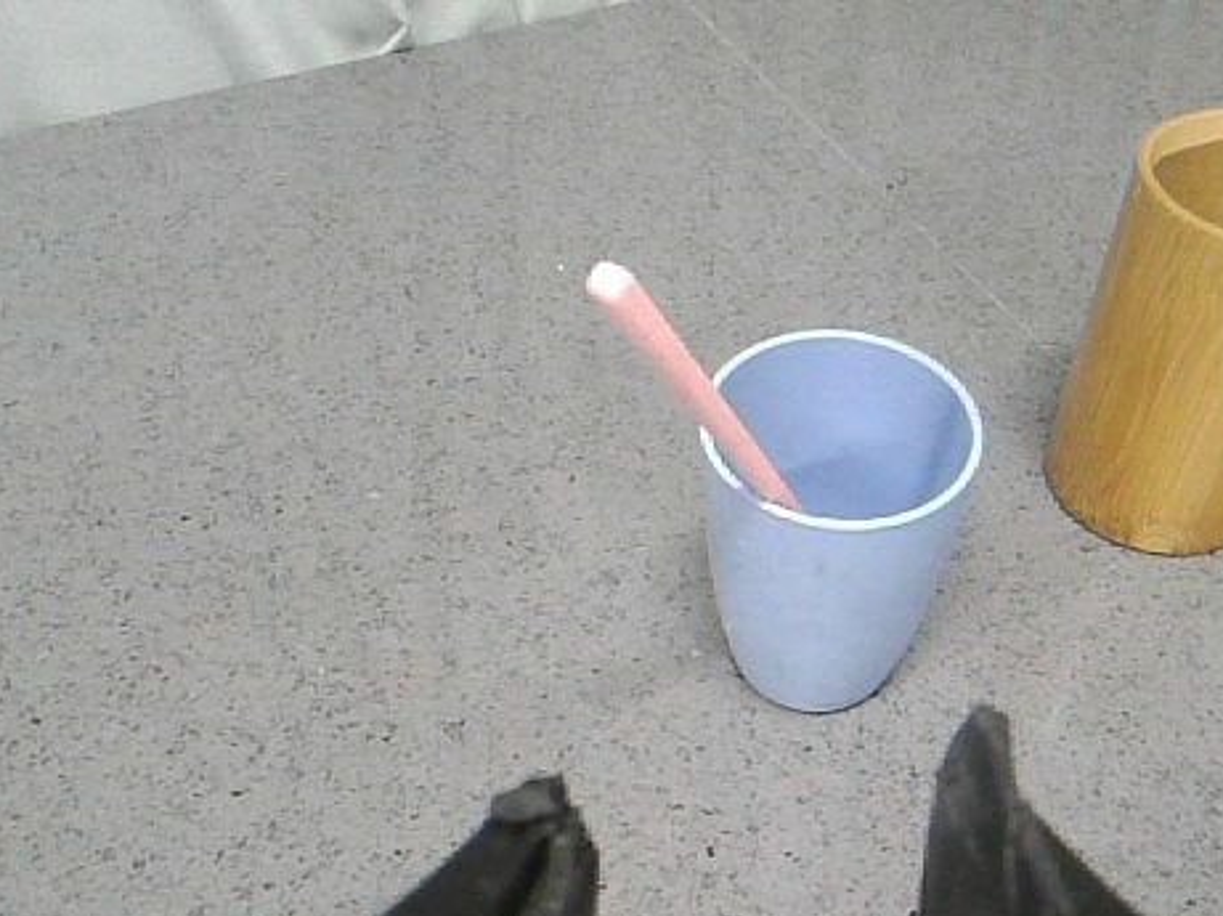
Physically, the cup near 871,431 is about 5in in length.
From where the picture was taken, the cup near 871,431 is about 16in away.
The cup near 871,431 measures 3in across.
